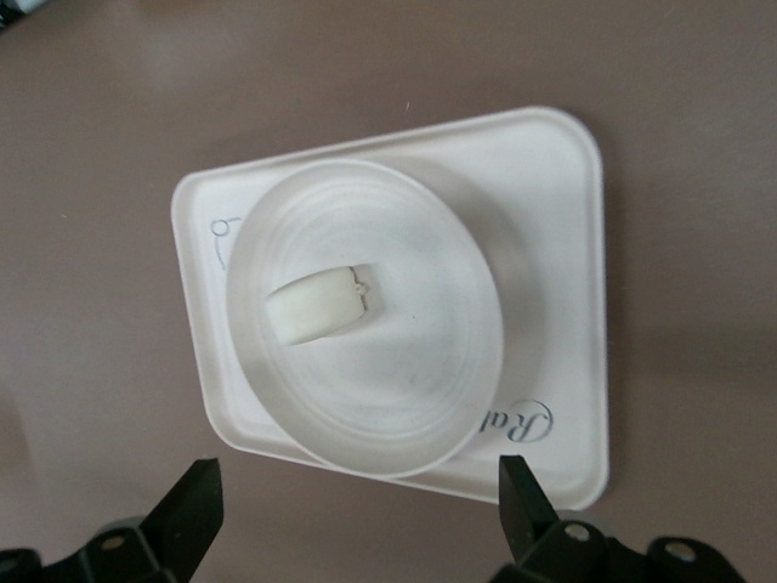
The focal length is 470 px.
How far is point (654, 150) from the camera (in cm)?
21.8
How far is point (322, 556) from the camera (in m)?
0.38
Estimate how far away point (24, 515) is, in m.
0.65
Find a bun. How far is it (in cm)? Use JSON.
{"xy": [318, 306], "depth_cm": 29.3}
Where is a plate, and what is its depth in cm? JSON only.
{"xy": [414, 401], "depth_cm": 30.1}
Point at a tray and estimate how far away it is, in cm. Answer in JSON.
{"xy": [546, 193], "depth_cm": 23.8}
